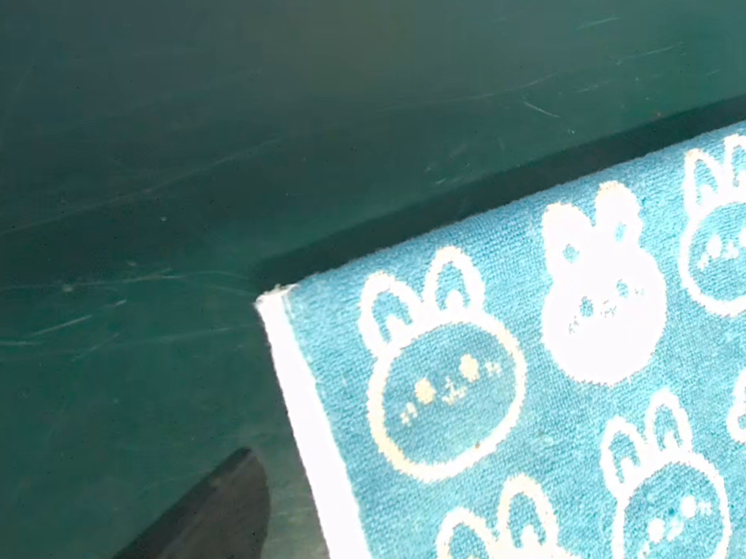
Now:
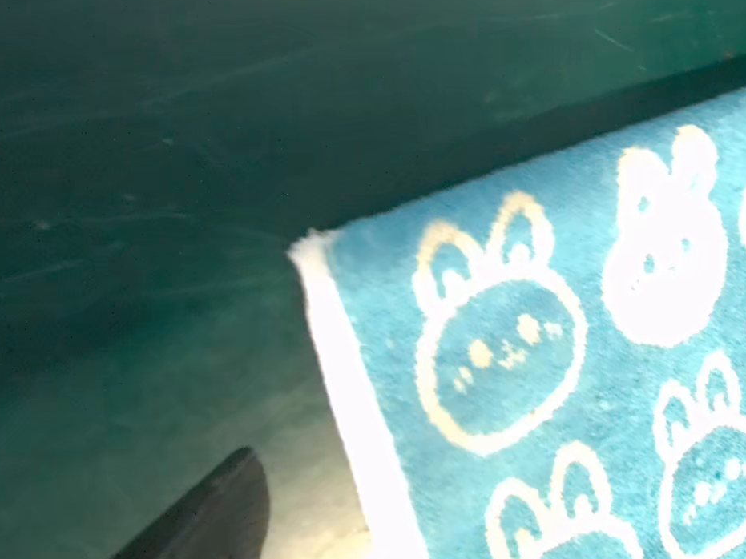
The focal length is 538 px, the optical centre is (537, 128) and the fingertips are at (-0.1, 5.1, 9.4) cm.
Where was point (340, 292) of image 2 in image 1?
[297, 336]
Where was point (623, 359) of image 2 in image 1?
[564, 396]
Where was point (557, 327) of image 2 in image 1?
[497, 366]
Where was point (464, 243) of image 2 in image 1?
[401, 292]
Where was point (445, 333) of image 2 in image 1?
[392, 372]
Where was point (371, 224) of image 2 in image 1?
[322, 278]
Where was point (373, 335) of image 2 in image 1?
[328, 374]
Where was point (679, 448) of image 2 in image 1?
[629, 484]
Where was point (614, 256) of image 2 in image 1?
[550, 301]
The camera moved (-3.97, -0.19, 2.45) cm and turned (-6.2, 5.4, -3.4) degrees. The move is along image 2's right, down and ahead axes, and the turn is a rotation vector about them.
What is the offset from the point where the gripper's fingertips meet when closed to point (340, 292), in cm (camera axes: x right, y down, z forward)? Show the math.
Same point in image 1: (297, 336)
Lens distortion: small
With the camera's turn undone = (297, 336) rotated by (6.2, -5.4, 3.4) degrees = (232, 264)
Parallax in x = 232 − 340 = -108 px
Pixels from centre = 232 − 537 = -305 px
Depth = (focal length × move right − pixels from centre × move ahead) ÷ parallax = (538 × (-3.97) − (-305) × 2.45) ÷ (-108) = (-2135.86 − (-747.25)) ÷ (-108) = -1388.61 ÷ (-108) = 12.9 cm
Right of the camera ≈ -4.7 cm
Down from the camera ≈ 3.7 cm
From the fingertips = (right, down, depth) − fingertips = (-4.7, 3.7, 12.9) − (-0.1, 5.1, 9.4) = (-4.6, -1.4, 3.5) cm
Would closing now pinch that exact spot? no
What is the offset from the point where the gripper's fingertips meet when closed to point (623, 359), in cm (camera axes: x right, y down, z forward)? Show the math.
Same point in image 1: (564, 396)
Lens distortion: small
With the camera's turn undone = (564, 396) rotated by (6.2, -5.4, 3.4) degrees = (500, 327)
Parallax in x = 500 − 623 = -123 px
Pixels from centre = 500 − 537 = -37 px
Depth = (focal length × move right − pixels from centre × move ahead) ÷ parallax = (538 × (-3.97) − (-37) × 2.45) ÷ (-123) = (-2135.86 − (-90.65)) ÷ (-123) = -2045.21 ÷ (-123) = 16.6 cm
Right of the camera ≈ 2.7 cm
Down from the camera ≈ 6.7 cm
From the fingertips = (right, down, depth) − fingertips = (2.7, 6.7, 16.6) − (-0.1, 5.1, 9.4) = (2.8, 1.6, 7.2) cm
Would closing now pinch that exact spot? no
